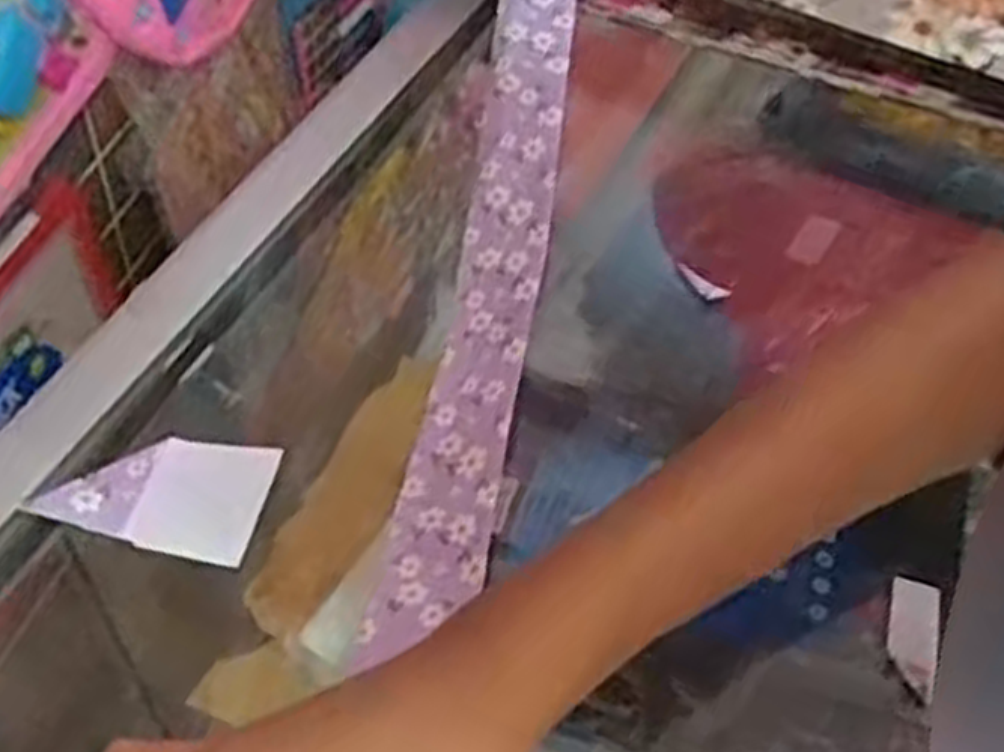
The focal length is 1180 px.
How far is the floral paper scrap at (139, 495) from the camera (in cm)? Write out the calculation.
Opposite edges: (31, 500), (249, 545)
Real size ≈ 7.1 cm
Size in pixels = √((249 − 31)² + (545 − 500)²) = 223 px
Depth = focal length × real size / size in pixels = 1180 × 7.1 / 223 = 37.6 cm
